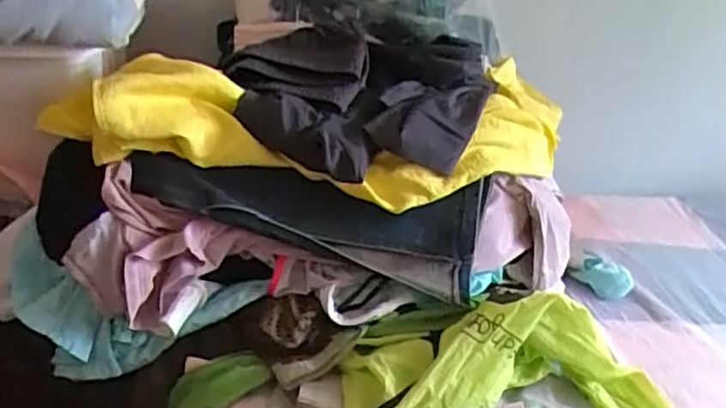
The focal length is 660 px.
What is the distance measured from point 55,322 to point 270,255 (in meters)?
0.24

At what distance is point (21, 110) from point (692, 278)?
0.97m

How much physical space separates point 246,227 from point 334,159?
12.3 cm

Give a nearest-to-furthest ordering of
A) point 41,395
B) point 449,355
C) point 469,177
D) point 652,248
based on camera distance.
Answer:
point 449,355 → point 469,177 → point 41,395 → point 652,248

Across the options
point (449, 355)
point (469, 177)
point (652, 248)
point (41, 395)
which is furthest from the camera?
point (652, 248)

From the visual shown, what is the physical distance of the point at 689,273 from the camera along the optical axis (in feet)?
3.41

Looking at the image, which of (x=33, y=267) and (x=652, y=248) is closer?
(x=33, y=267)

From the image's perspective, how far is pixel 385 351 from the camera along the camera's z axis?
2.257 ft

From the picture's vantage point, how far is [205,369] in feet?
2.37

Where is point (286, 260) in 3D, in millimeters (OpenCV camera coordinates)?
(-85, 62, 734)

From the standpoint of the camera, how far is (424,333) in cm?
71.4

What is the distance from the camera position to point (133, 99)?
0.66m

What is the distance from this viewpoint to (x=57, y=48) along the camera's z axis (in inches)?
28.23

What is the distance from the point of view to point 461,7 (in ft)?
2.85

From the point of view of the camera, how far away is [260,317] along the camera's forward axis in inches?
28.35

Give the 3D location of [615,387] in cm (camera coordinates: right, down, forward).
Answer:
(28.1, 20.5, 73.6)

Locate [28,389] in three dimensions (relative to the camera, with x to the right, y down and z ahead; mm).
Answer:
(-426, 237, 844)

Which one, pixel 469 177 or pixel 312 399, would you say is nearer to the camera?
pixel 312 399

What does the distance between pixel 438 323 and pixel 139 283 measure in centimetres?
31.9

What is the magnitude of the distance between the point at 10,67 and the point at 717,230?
1.08 meters

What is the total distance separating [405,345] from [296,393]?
0.12m

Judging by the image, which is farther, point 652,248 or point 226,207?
point 652,248

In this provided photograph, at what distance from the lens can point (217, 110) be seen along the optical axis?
71.8cm
